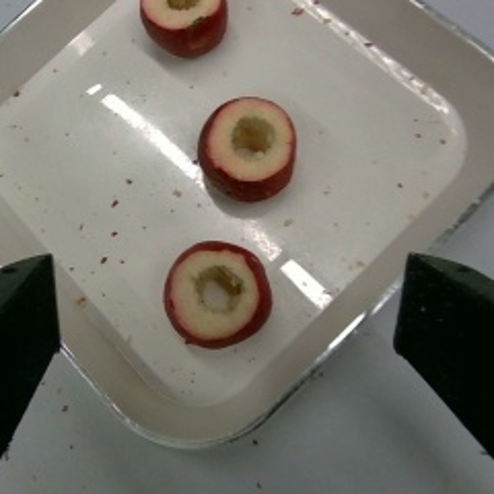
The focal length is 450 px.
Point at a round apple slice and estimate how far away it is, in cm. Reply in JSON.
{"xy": [215, 293], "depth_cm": 14.3}
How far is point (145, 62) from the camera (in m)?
0.163
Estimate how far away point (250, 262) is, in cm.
12.4
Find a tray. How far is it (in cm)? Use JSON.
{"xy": [66, 116], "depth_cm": 16.3}
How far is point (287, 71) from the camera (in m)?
0.155
